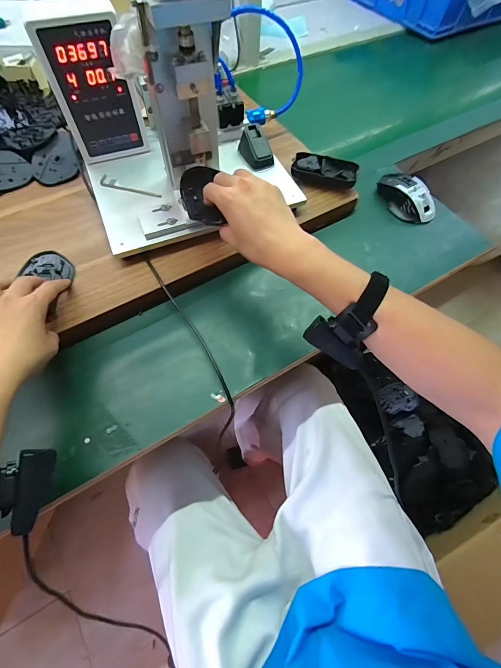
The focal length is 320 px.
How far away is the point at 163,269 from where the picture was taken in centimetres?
46.1

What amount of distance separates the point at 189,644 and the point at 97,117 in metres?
0.72

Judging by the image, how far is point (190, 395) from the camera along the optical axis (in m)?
0.41

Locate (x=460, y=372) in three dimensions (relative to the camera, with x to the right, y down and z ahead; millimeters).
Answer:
(187, 34, 286)

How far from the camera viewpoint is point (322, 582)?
43.3 cm

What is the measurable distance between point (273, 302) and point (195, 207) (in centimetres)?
16.9

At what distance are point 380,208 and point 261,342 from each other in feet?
1.12

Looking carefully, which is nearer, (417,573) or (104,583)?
(417,573)

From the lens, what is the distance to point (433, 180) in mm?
1091

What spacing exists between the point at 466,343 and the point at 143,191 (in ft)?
1.56

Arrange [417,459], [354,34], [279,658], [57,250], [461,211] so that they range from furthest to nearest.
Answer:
[461,211] → [354,34] → [417,459] → [57,250] → [279,658]

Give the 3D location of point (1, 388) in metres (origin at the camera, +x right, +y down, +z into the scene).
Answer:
(-0.228, 0.050, 0.295)

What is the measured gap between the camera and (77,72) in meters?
0.43

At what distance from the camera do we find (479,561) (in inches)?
26.73

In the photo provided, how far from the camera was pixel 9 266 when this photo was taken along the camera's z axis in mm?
451

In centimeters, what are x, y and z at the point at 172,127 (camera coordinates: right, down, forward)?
(-9.6, -25.6, 39.8)

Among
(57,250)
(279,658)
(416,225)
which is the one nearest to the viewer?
(279,658)

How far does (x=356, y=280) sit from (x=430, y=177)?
1.04m

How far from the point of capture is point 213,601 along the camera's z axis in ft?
1.35

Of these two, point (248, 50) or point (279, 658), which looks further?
point (248, 50)

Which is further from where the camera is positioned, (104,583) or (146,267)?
(104,583)

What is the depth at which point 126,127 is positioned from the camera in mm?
501

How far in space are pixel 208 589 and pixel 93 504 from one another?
2.370ft
